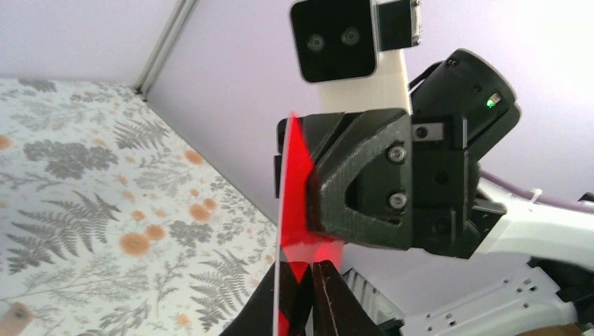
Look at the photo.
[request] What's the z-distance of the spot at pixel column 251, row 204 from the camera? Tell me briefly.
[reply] The spot at pixel column 251, row 204 is at a depth of 70.8 centimeters.
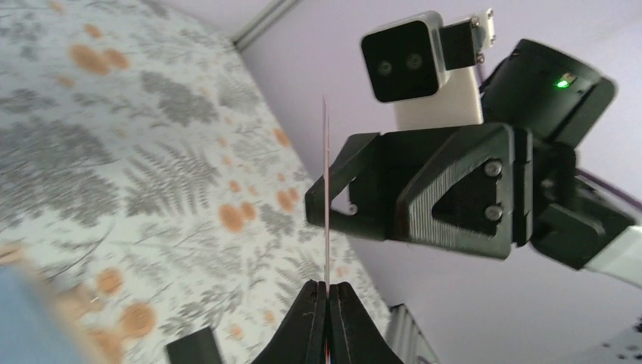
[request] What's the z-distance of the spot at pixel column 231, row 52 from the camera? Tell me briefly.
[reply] The spot at pixel column 231, row 52 is at a depth of 69.0 centimeters.
